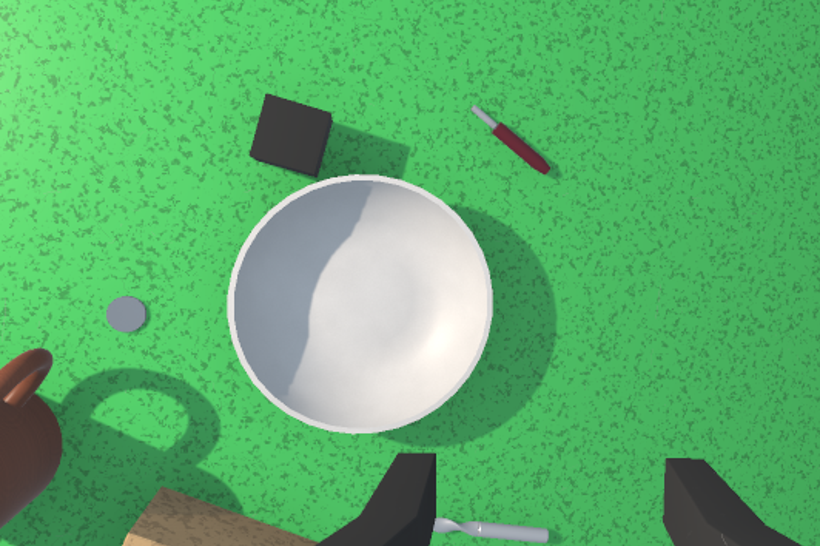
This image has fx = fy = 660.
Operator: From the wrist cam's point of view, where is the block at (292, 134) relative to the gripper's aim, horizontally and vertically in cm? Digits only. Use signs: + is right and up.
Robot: (-11.8, 9.3)
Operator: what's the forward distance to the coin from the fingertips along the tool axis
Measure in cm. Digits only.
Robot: 21.3
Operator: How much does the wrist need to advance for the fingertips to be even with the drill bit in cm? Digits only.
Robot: 24.8
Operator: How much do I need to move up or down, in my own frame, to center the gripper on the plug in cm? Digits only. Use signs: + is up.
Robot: 9.3
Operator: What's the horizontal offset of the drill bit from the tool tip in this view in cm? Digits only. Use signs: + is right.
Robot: -1.6
